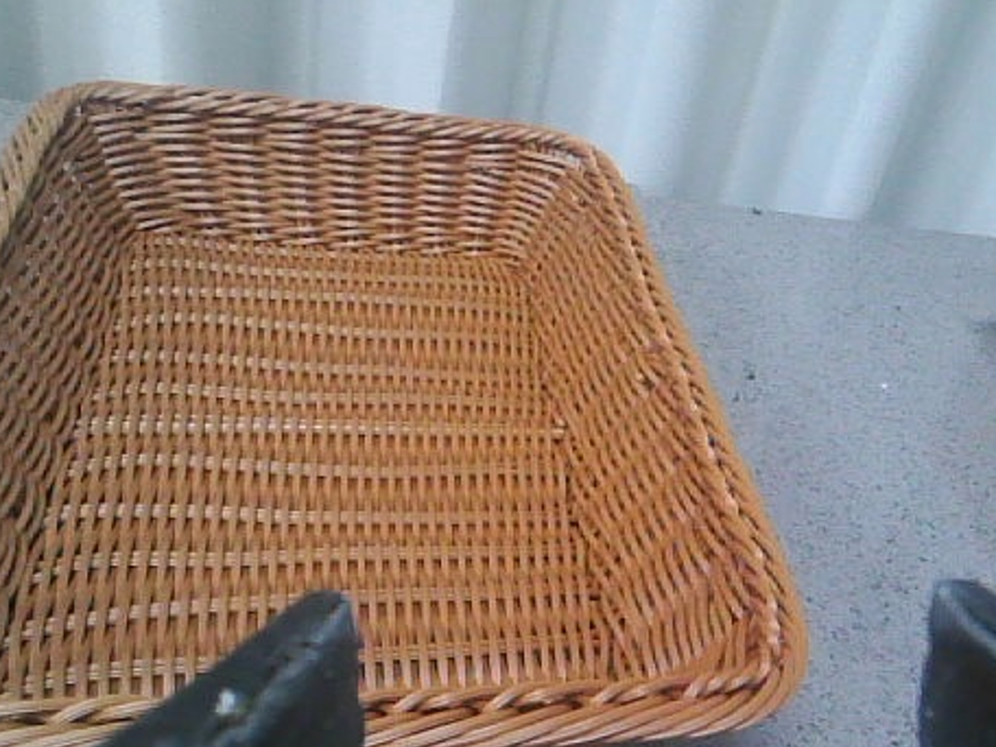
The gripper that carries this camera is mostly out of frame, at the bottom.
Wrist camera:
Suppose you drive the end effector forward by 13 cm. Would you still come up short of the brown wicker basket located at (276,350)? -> Yes.
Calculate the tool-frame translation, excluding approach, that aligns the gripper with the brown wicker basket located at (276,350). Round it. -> Left 14 cm, down 5 cm.
